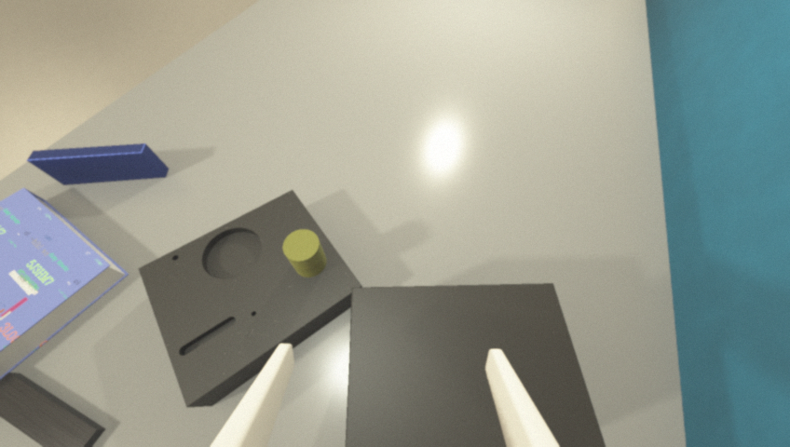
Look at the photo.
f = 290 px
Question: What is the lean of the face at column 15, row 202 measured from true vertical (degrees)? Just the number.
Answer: 90

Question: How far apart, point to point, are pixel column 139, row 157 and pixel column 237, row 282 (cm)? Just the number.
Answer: 20.0

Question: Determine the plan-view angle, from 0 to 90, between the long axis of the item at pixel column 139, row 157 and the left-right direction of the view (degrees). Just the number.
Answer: 8

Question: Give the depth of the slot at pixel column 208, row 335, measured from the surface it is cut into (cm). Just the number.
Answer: 0.8

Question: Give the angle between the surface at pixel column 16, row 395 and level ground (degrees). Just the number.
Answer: 0

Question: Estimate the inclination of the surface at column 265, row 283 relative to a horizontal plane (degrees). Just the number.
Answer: 0

